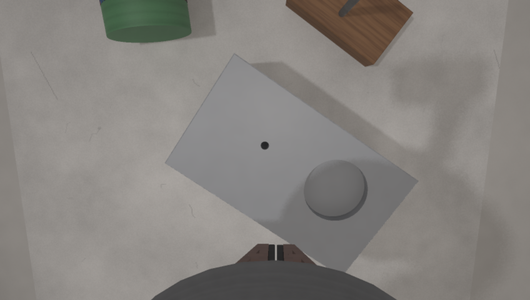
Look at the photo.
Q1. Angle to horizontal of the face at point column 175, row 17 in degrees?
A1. 56

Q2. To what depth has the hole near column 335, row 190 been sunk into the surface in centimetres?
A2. 0.6

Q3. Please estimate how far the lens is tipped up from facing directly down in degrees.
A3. 11

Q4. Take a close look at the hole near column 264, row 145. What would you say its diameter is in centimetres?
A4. 0.4

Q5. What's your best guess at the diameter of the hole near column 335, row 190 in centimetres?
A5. 3.1

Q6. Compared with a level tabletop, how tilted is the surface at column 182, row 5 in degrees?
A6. 77

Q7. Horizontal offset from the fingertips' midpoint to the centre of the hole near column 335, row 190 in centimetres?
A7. 3.3

